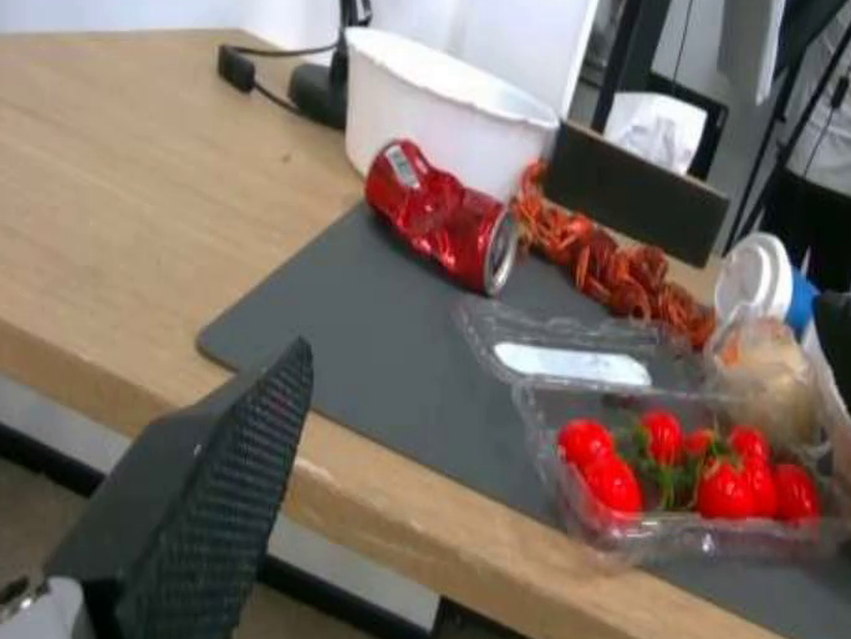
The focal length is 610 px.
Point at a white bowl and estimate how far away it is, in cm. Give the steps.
Location: (480, 130)
Opposite edges: (348, 99), (554, 134)
Size in the image = √((554 - 348)² + (134 - 99)²) = 209 px
True size ≈ 19.2 cm
Distance from the camera = focal length · true size / size in the image = 610 · 19.2 / 209 = 56.0 cm
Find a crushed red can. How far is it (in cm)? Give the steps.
Location: (452, 223)
Opposite edges: (371, 168), (512, 264)
Size in the image = √((512 - 371)² + (264 - 168)²) = 171 px
True size ≈ 12.7 cm
Distance from the camera = focal length · true size / size in the image = 610 · 12.7 / 171 = 45.3 cm
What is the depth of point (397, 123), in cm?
52.2
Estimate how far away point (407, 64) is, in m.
0.672
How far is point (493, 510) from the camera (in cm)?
28.2
